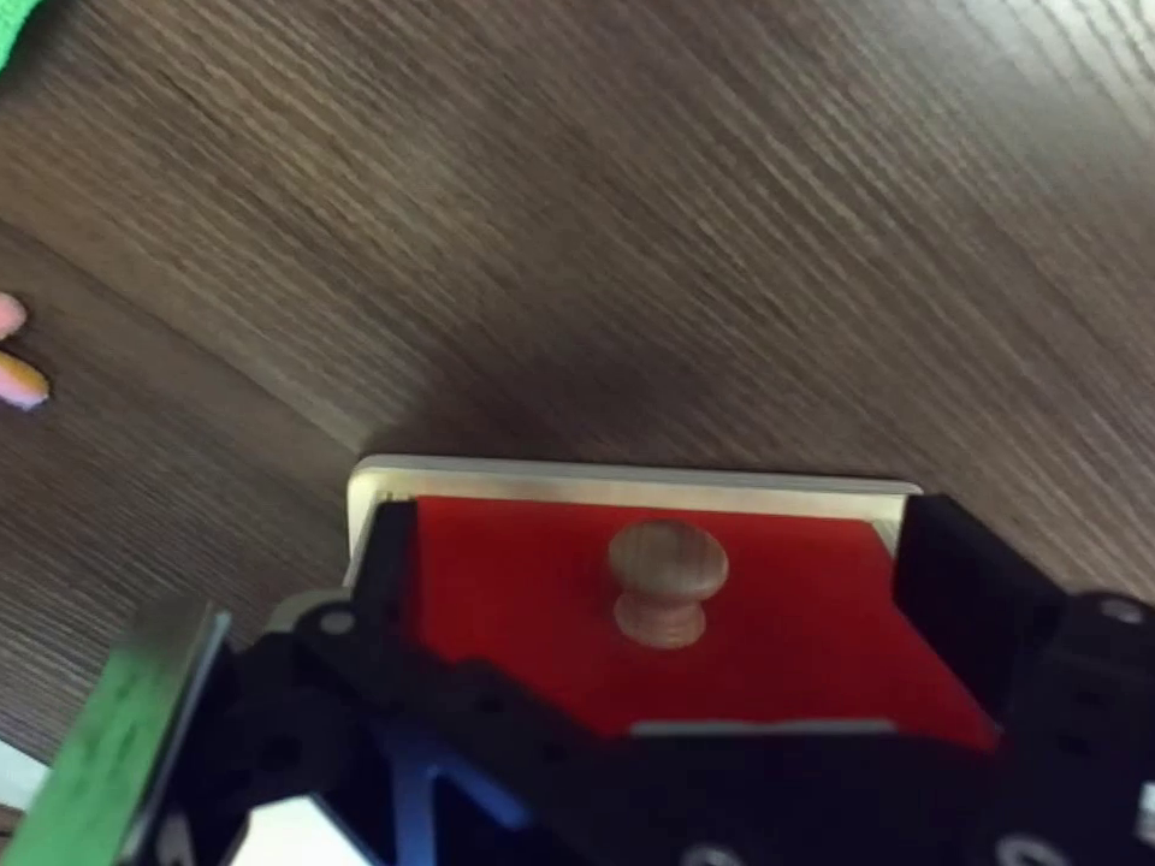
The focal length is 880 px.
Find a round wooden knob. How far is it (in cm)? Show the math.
Pixel: (665, 555)
Edges: (668, 521), (668, 647)
Size in the image = 647 - 521 = 126 px
Physical size ≈ 2.5 cm
Depth = focal length * physical size / size in the image = 880 * 2.5 / 126 = 17.5 cm
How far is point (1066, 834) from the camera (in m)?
0.07
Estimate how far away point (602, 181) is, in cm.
20.4
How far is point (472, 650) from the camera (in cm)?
16.2
